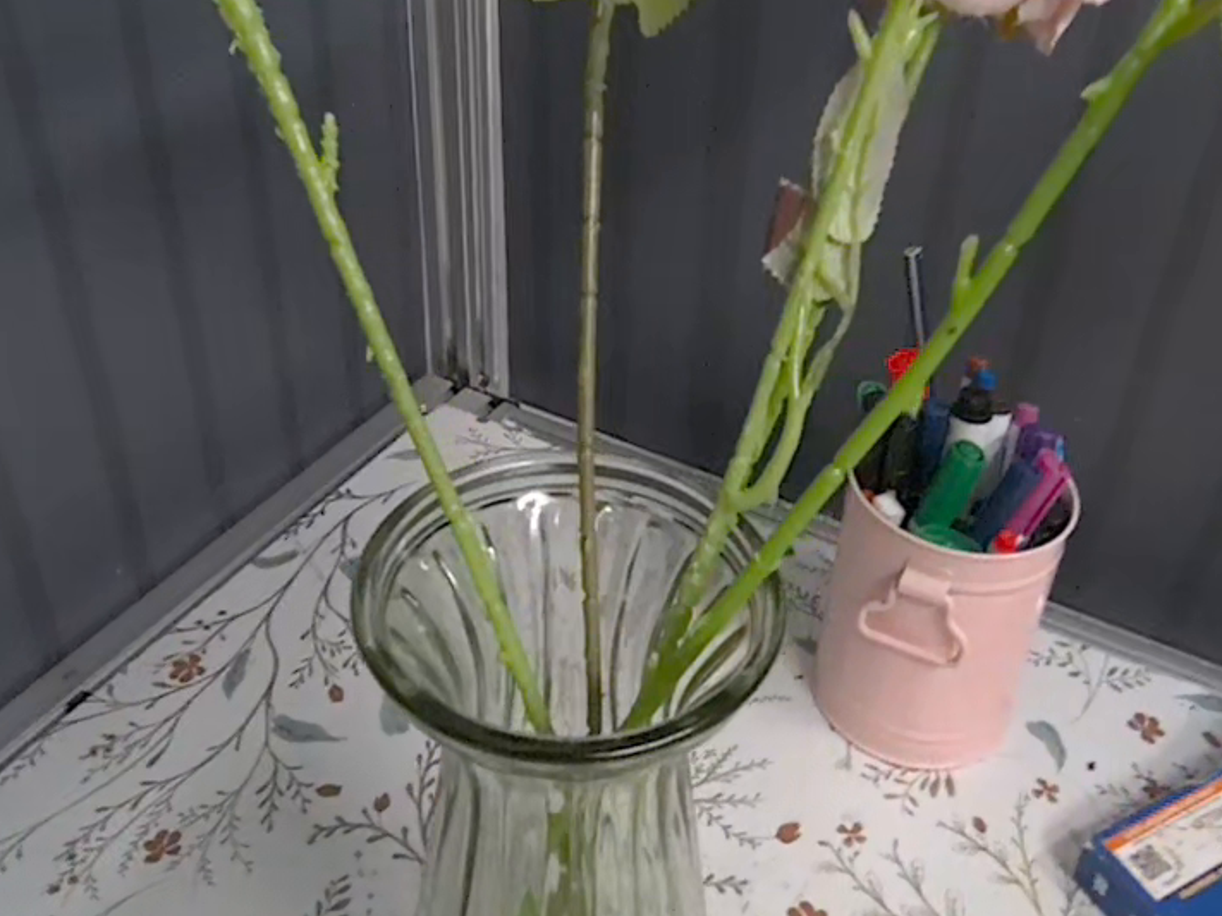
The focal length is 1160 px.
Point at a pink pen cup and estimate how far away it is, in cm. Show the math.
Pixel: (922, 648)
Endpoints: (825, 592), (1034, 636)
Apparent size = √((1034 - 825)² + (636 - 592)²) = 214 px
Actual size ≈ 8.5 cm
Depth = focal length · actual size / apparent size = 1160 · 8.5 / 214 = 46.1 cm
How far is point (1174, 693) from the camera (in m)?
0.550
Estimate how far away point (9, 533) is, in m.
0.495
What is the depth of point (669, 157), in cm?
61.7
